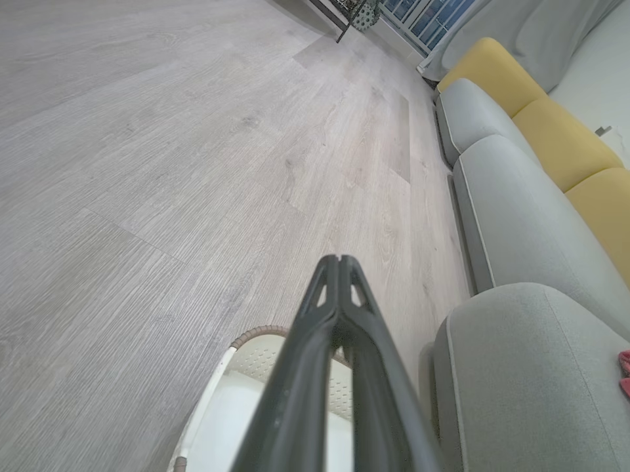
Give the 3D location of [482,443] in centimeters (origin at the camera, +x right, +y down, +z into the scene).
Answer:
(27.5, 34.4, 50.4)

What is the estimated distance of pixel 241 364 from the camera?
458mm

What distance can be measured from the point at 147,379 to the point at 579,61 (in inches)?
155.51

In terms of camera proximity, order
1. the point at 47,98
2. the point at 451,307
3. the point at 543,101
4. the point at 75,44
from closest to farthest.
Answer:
the point at 47,98 → the point at 75,44 → the point at 451,307 → the point at 543,101

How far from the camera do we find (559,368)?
1.567ft

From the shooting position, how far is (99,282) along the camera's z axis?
1.652 feet

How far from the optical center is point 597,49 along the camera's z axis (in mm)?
2528

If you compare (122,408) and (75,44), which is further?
(75,44)

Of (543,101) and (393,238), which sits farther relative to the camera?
(543,101)

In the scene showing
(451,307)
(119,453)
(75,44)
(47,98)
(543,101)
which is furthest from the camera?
(543,101)

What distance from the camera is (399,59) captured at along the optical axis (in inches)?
119.36

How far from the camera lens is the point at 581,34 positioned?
2.622 meters

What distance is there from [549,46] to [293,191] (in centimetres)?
334.9

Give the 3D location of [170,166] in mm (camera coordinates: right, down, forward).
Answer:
(-304, -148, 705)

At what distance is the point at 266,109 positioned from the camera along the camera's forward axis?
1.061 meters

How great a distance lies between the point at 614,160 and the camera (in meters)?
1.570

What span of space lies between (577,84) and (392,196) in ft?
8.792

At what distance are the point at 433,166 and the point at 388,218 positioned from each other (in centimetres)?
80.1

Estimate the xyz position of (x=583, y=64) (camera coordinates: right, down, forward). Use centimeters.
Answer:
(245.5, -157.8, 258.1)

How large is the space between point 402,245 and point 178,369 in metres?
0.749

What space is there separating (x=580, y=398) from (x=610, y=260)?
3.771 ft

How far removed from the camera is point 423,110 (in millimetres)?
2340

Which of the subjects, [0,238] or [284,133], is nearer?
[0,238]
